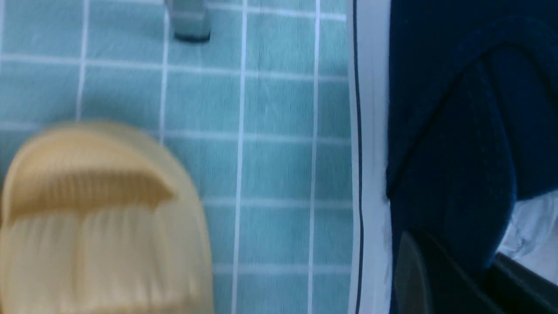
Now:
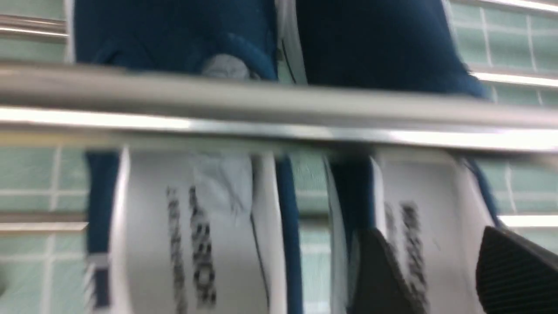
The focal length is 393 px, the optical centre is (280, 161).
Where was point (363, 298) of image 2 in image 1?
on the gripper
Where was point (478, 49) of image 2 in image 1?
out of view
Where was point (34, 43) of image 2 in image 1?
out of view
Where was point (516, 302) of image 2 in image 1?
on the gripper
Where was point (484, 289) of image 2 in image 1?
on the gripper
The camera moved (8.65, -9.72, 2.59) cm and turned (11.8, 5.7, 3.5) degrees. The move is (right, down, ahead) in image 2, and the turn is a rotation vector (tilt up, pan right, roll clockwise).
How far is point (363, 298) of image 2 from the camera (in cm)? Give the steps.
Match in image 1: it moves with the camera, so can't triangulate
Depth ≈ 8.4 cm
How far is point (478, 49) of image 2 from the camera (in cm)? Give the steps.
Match in image 1: out of view, so can't triangulate
Depth ≈ 35.3 cm
